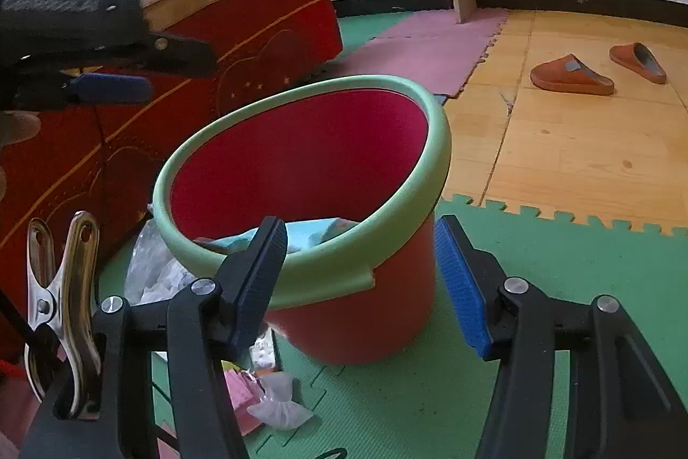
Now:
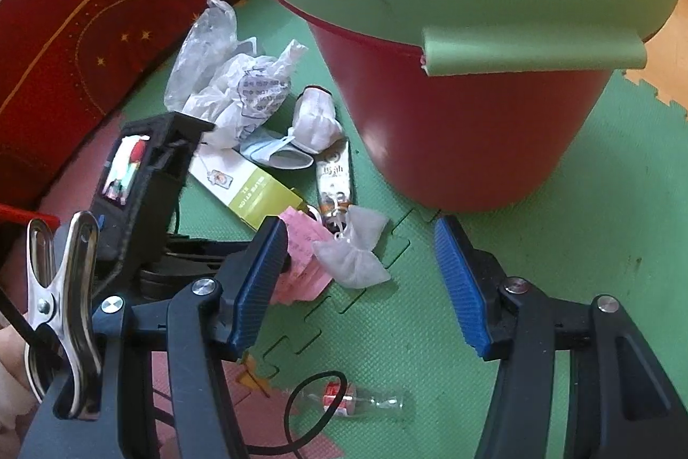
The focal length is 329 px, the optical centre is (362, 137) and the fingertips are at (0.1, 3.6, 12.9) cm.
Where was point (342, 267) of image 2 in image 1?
[275, 419]
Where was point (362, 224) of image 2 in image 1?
[278, 384]
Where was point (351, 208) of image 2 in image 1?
[273, 374]
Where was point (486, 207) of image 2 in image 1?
[383, 355]
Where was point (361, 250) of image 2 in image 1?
[284, 402]
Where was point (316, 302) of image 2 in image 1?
[262, 440]
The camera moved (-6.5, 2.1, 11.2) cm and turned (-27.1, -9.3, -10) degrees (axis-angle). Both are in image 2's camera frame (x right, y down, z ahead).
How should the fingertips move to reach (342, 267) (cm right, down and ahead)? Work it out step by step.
Match in image 1: (275, 419)
Lens distortion: too large to triangulate
Estimated depth ≈ 25.4 cm
Right of the camera ≈ -1.6 cm
Down from the camera ≈ 10.7 cm
Offset = (right, down, depth) - fingertips = (-1.6, 10.7, 25.4) - (0.1, 3.6, 12.9) = (-1.7, 7.1, 12.5) cm
Between the fingers? no
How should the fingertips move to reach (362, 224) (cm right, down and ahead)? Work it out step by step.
Match in image 1: (278, 384)
Lens distortion: too large to triangulate
Estimated depth ≈ 29.3 cm
Right of the camera ≈ 0.0 cm
Down from the camera ≈ 7.9 cm
Offset = (right, down, depth) - fingertips = (0.0, 7.9, 29.3) - (0.1, 3.6, 12.9) = (-0.1, 4.3, 16.4) cm
Between the fingers? no
